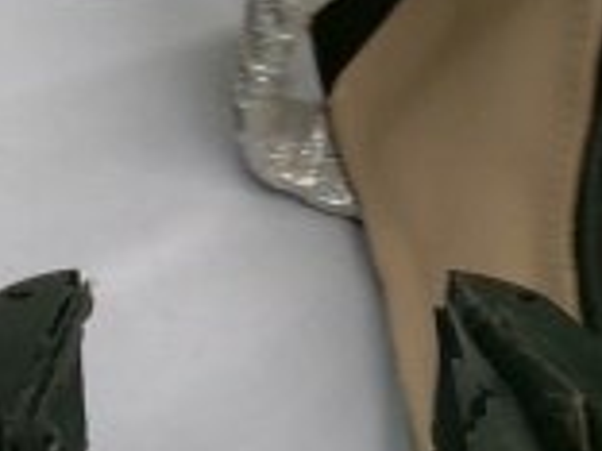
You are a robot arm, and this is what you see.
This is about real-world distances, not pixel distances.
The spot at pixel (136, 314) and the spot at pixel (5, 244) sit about 3.3 cm from each other.
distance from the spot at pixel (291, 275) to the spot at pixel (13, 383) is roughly 12.6 cm
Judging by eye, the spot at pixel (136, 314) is 17.7 cm from the camera.
